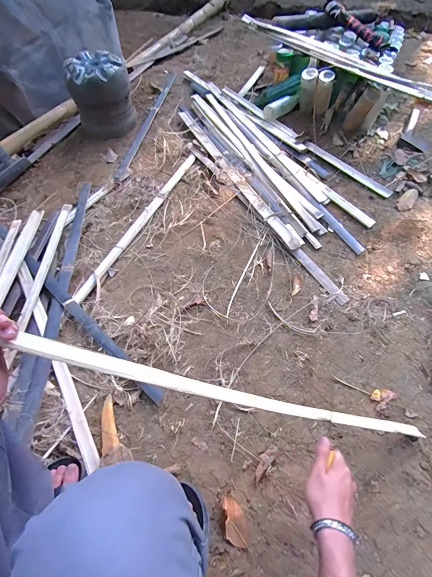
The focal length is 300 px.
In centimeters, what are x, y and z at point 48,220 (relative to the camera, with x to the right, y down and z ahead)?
(-57.0, -23.3, 102.1)

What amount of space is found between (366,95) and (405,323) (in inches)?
33.75

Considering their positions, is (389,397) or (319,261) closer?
(389,397)

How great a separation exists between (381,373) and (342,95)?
43.40 inches

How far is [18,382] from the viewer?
0.72 m

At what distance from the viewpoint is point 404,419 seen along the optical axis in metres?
0.69

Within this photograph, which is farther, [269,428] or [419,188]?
[419,188]

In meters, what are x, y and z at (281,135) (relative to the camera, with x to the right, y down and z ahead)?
(0.265, -0.615, 1.204)

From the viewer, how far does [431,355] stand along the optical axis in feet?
2.50

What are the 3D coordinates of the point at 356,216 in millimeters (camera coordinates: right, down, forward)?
(474, -243, 1012)

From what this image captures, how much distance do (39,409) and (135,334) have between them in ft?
0.88

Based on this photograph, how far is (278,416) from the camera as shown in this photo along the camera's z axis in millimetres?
693

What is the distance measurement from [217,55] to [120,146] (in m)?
0.98

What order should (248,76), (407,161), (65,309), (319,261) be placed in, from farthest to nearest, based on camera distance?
(248,76) → (407,161) → (319,261) → (65,309)

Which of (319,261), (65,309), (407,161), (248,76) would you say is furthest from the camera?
(248,76)

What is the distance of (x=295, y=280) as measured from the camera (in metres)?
0.89

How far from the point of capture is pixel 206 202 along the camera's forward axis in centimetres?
107.7

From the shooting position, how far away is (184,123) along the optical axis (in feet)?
4.34

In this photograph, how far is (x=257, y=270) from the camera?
0.91m

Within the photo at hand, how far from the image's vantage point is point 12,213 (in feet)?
3.59

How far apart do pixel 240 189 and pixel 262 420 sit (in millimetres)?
762

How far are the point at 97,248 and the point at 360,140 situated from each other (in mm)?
1115
